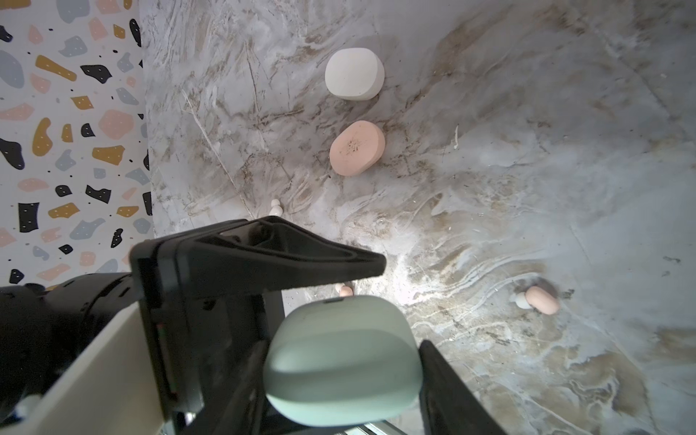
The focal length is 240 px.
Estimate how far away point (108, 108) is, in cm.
52.2
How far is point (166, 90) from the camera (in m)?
0.465
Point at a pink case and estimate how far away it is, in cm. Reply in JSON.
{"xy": [357, 147], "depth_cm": 23.9}
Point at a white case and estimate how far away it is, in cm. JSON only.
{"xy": [354, 74], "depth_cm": 23.4}
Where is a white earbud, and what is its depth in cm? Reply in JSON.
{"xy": [276, 207], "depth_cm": 33.3}
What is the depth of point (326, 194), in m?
0.298
